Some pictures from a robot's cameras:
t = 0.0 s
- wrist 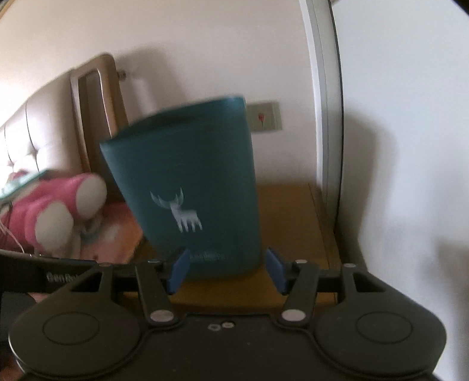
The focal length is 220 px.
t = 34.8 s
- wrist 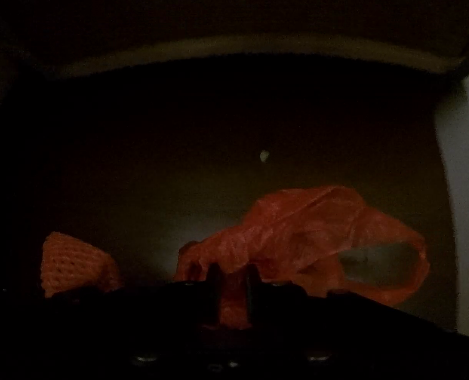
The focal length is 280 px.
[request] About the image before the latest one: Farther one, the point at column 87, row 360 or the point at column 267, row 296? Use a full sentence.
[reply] Given the point at column 87, row 360 and the point at column 267, row 296, the farther one from the lens is the point at column 267, row 296.
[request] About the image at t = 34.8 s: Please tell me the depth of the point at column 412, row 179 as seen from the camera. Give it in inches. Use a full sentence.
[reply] The depth of the point at column 412, row 179 is 11.4 inches.
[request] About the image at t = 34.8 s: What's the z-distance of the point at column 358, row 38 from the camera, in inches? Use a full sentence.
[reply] The point at column 358, row 38 sits 8.8 inches from the camera.
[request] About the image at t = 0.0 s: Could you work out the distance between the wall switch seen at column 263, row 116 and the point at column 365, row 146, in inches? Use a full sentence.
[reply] As the crow flies, the wall switch seen at column 263, row 116 to the point at column 365, row 146 is 11.6 inches.
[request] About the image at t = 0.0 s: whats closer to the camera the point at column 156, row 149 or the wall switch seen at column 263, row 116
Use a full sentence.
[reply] Comparing the point at column 156, row 149 with the wall switch seen at column 263, row 116, the nearer to the camera is the point at column 156, row 149.
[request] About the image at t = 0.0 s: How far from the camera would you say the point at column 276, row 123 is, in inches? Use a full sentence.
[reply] Seen from the camera, the point at column 276, row 123 lies at a depth of 22.6 inches.
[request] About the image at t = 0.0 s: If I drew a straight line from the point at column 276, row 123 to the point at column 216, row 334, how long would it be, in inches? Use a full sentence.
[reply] The point at column 276, row 123 and the point at column 216, row 334 are 23.1 inches apart.
